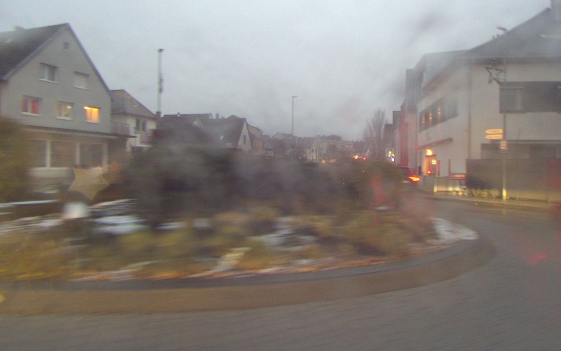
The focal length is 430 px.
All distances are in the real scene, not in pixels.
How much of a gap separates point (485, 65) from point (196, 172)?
2410 centimetres

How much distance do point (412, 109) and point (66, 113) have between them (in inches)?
1289

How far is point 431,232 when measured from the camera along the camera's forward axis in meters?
7.30

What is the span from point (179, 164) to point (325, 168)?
5.47m

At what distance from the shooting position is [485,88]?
24.7 meters

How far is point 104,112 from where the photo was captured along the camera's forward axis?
133ft

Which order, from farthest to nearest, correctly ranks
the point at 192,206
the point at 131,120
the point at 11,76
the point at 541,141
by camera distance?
the point at 131,120, the point at 11,76, the point at 541,141, the point at 192,206

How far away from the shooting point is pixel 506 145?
24.6m

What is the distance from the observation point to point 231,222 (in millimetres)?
5863

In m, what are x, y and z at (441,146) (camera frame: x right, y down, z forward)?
(11.04, -1.94, 29.57)

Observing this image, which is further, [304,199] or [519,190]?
[519,190]

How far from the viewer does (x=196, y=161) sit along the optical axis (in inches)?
205

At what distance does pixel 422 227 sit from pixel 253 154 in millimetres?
3226

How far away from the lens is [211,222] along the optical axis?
19.8 ft

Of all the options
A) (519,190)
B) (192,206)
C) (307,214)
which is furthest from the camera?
(519,190)

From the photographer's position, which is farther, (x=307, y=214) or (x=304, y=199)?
(x=304, y=199)

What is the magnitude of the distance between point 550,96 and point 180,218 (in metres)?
25.2

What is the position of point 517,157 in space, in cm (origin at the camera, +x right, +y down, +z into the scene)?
(1157, -85, 2114)

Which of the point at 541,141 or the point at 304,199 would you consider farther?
the point at 541,141

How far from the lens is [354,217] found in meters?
6.69

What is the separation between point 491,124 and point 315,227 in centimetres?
1883

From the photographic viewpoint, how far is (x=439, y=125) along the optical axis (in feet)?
98.8

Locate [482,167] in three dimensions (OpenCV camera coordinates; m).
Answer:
(10.84, -0.42, 23.21)
